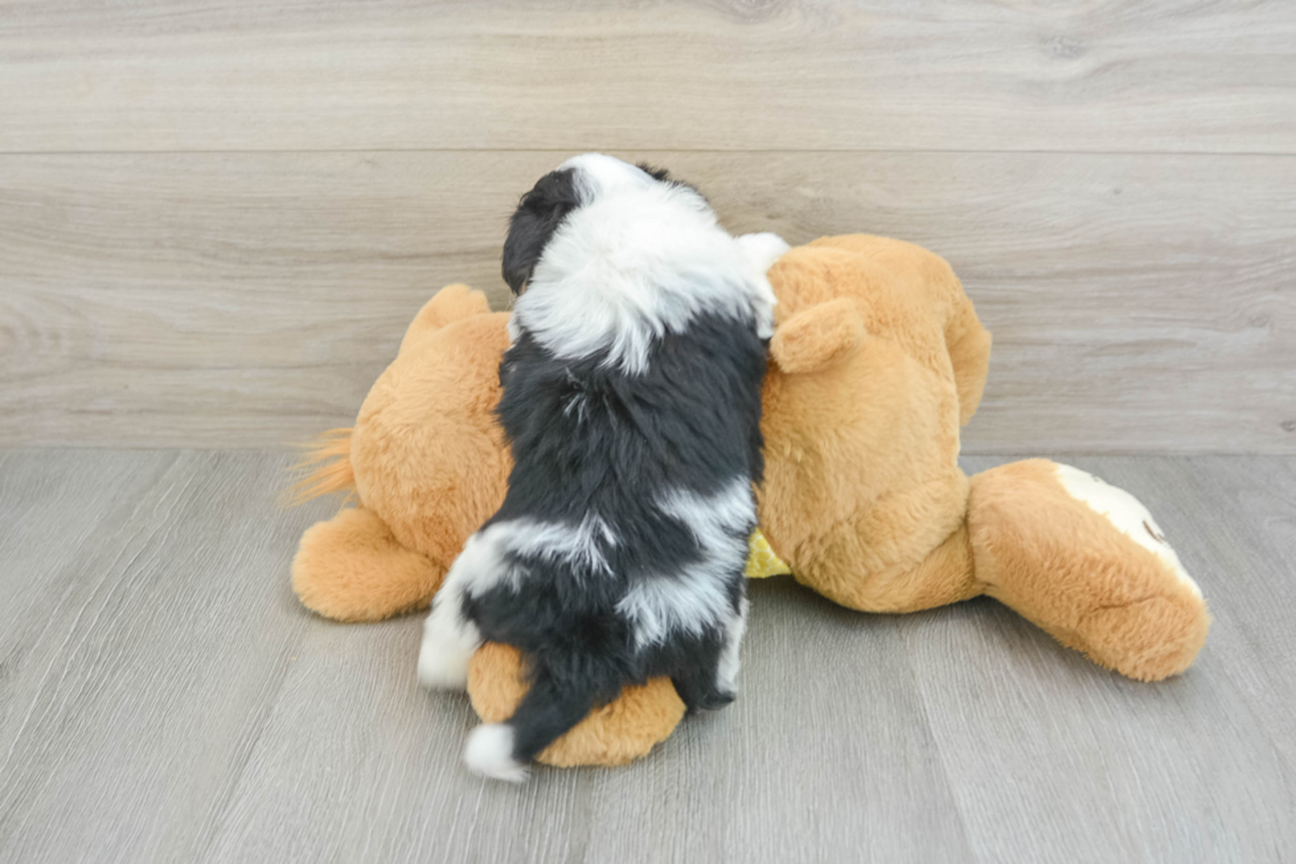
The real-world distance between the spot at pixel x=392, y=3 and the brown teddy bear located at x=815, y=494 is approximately 13 inches.
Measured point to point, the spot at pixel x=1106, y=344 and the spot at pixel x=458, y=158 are 15 inches apart.
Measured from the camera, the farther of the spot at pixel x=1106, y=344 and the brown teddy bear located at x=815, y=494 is the spot at pixel x=1106, y=344.
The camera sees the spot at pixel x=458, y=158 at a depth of 23 inches.
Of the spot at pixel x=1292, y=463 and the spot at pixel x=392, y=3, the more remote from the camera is the spot at pixel x=1292, y=463.
